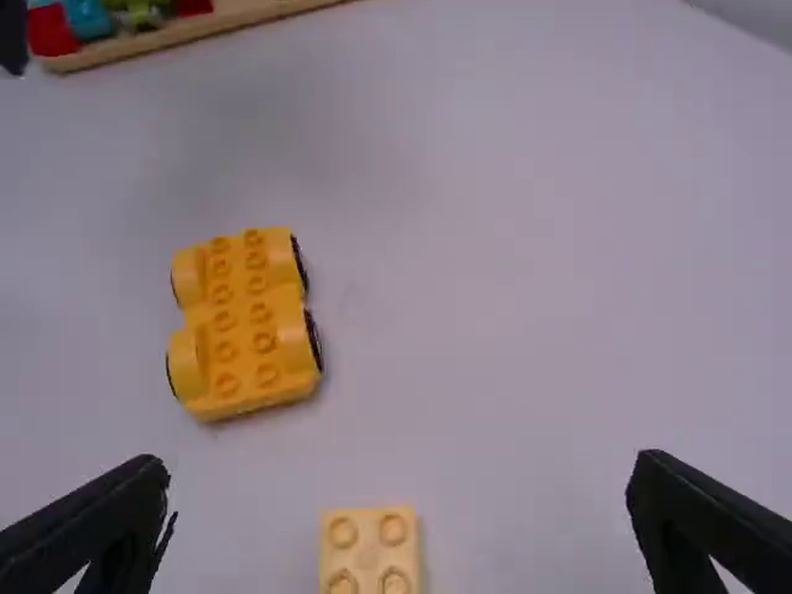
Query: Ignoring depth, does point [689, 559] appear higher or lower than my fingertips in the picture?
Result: Lower
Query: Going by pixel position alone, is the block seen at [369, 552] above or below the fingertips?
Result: Below
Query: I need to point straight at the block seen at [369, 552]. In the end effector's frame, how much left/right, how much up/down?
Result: 1.0 cm to the left, 6.5 cm down
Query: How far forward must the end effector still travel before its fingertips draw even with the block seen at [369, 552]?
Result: Roughly 3.2 cm
